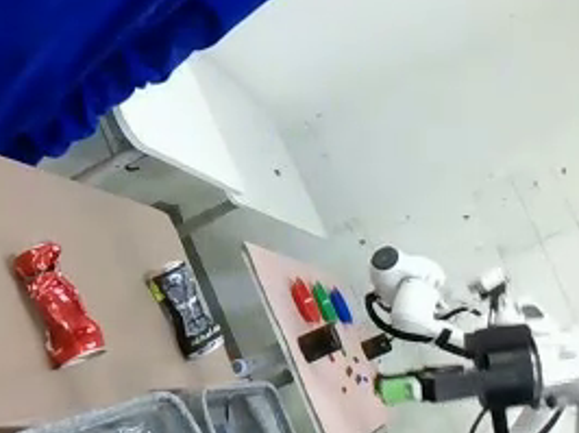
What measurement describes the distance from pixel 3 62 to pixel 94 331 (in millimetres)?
320

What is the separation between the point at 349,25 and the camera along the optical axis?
3051mm

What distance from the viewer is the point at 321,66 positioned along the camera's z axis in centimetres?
324.5

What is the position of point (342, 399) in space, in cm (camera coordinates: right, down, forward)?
(15.7, 51.2, 219.2)

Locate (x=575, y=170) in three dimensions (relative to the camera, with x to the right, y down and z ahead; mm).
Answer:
(1225, -215, 3240)

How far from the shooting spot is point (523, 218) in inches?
128.96

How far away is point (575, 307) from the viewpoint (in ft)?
10.30

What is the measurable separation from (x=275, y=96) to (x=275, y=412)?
7.823ft

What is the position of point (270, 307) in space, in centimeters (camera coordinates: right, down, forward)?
(-4.5, 22.9, 198.2)

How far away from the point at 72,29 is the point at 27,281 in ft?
0.93

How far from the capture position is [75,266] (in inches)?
34.98

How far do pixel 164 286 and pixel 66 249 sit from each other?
185 mm

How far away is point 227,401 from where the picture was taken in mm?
1032

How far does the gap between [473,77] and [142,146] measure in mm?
2315

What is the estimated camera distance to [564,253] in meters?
3.19

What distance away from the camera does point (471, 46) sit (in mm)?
3499

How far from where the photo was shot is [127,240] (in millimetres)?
1058
